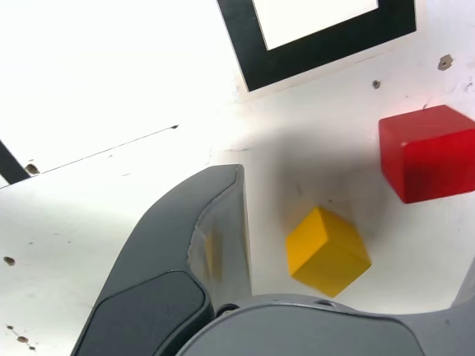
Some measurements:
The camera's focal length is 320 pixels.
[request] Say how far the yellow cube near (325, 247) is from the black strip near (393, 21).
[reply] 13.6 cm
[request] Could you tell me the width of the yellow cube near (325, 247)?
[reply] 5.4 cm
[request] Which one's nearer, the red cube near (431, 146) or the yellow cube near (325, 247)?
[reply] The red cube
